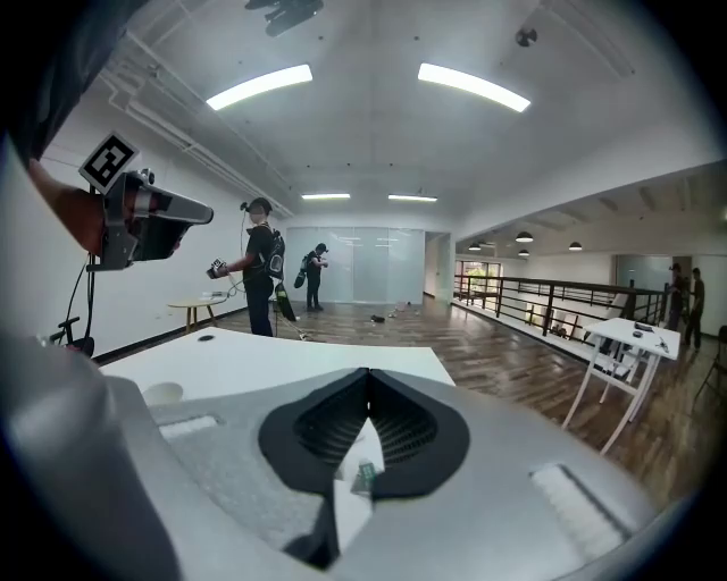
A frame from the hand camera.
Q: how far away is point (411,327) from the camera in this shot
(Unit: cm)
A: Somewhere near 283.1 centimetres.
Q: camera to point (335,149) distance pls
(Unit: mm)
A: Close to 2855 millimetres.
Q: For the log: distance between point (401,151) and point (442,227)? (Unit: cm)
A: Roughly 243.7 centimetres in a straight line.
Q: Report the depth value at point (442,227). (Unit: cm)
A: Roughly 459.0 centimetres from the viewpoint.
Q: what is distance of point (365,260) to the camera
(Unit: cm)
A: 466.0 centimetres, roughly.
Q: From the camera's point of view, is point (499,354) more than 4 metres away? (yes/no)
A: No
